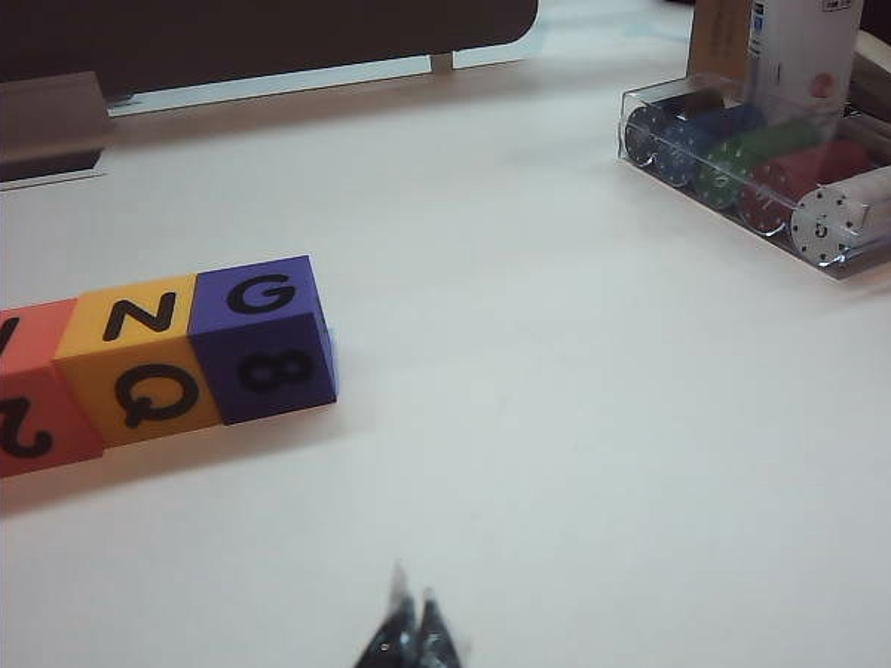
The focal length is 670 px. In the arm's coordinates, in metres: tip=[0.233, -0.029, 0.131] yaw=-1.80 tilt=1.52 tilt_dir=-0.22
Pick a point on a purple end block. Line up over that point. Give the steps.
Purple end block: at (265, 337)
Spot straight below the gripper: below the image
Error right in the image ≈ -0.091 m
Error up in the image ≈ 0.177 m
Image right, in the arm's axes = (cos(yaw), sin(yaw)) = (cos(-1.80), sin(-1.80)) = (-0.227, -0.974)
Image up, in the arm's axes = (-sin(yaw), cos(yaw)) = (0.974, -0.227)
Move = error right * image right + error up * image up = -0.091 * (-0.227, -0.974) + 0.177 * (0.974, -0.227) = (0.193, 0.048) m
New position = tip + move = (0.233, -0.029) + (0.193, 0.048) = (0.426, 0.019) m
Length of the move = sqrt(0.193^2 + 0.048^2) = 0.199 m
Already lined up (within 0.02 m)? 0.199 >= 0.02, so no
